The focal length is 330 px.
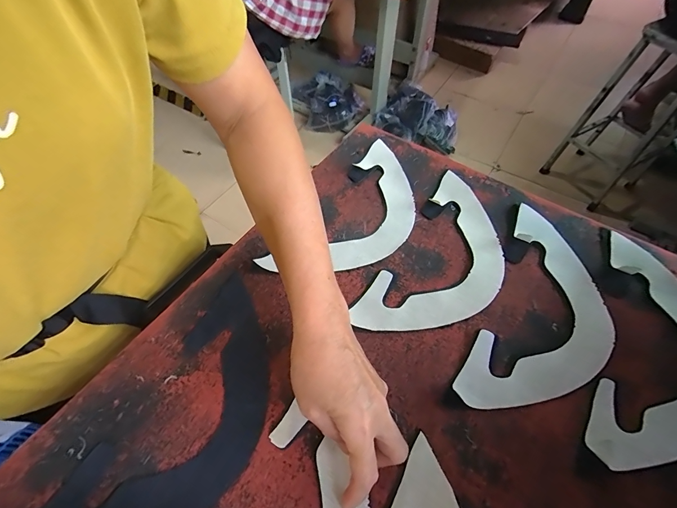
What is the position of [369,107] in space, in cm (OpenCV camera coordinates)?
(17.2, -82.1, 185.4)

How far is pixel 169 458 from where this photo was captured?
0.278 meters

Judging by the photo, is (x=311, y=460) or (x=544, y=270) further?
(x=544, y=270)

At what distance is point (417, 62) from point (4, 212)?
2070mm

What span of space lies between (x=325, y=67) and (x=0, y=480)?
2002 mm

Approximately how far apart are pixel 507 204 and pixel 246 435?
39.6 cm

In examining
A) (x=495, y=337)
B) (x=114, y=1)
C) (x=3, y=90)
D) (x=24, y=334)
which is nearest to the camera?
(x=3, y=90)

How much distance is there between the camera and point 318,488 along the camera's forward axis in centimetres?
26.6

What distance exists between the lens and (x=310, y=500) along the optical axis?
0.263 metres

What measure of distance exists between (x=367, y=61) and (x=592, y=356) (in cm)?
170.1

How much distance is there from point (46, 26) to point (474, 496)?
40.2 cm

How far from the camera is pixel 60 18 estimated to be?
6.19 inches

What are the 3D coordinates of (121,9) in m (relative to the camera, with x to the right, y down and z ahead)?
(-0.117, -0.132, 0.179)

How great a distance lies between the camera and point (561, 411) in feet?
0.962

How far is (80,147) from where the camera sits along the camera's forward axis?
0.190 m

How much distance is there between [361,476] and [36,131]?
286 mm

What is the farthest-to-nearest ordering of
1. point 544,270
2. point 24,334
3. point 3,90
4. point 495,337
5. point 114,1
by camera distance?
point 544,270 > point 495,337 > point 24,334 > point 114,1 > point 3,90

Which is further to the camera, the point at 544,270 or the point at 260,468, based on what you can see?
the point at 544,270

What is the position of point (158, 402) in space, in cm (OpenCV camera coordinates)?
(-16.4, 13.5, 30.1)

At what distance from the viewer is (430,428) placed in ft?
0.948

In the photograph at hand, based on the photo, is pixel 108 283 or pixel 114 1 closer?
pixel 114 1

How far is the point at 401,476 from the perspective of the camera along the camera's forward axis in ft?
0.885

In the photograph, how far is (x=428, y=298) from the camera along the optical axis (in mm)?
353
